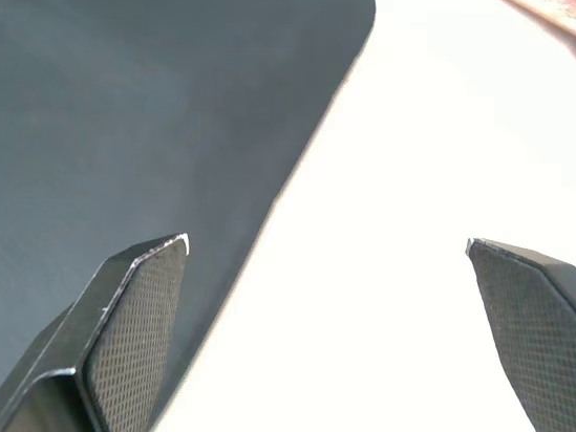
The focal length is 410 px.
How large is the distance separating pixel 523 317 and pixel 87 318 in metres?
0.079

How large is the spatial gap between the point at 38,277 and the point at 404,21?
1.159ft

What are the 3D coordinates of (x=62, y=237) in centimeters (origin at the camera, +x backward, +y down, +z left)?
(-18.5, 1.0, 10.1)

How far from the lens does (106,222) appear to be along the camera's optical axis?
19.4 centimetres

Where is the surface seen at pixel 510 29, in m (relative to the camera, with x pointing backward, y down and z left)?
(-0.419, -0.193, -0.231)

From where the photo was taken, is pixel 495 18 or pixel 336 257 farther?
pixel 495 18

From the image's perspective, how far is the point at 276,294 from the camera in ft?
0.798

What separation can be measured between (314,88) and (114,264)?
0.220 meters

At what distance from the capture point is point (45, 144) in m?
0.196

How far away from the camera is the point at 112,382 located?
64mm

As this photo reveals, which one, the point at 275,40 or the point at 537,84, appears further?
the point at 537,84

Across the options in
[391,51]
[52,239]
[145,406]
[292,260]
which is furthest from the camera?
[391,51]

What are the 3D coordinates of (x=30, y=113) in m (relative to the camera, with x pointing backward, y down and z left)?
(-0.199, -0.050, 0.125)

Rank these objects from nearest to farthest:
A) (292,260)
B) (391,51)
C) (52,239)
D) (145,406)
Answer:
(145,406) → (52,239) → (292,260) → (391,51)

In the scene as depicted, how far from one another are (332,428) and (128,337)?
18.9 centimetres

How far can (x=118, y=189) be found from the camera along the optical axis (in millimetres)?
201

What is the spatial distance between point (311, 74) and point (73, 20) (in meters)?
0.142

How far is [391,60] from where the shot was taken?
347 mm

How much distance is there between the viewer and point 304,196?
0.896 ft

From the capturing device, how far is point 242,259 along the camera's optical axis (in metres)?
0.213

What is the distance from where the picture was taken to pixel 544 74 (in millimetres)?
410

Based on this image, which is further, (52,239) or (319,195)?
(319,195)

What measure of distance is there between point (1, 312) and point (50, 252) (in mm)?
30
